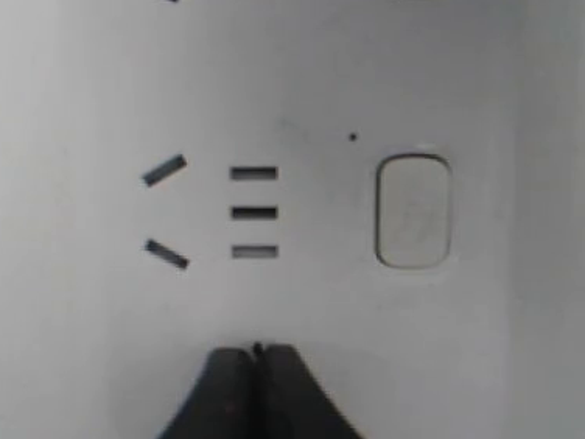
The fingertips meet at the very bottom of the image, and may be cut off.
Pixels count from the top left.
How far sideways, vertically and forward or back is the outlet at (x=221, y=212) from the tool tip?
A. left by 0.6 centimeters / up by 3.1 centimeters / forward by 1.8 centimeters
B. left by 0.6 centimeters / down by 3.1 centimeters / forward by 1.8 centimeters
Answer:
A. left by 0.6 centimeters / up by 3.1 centimeters / forward by 1.8 centimeters
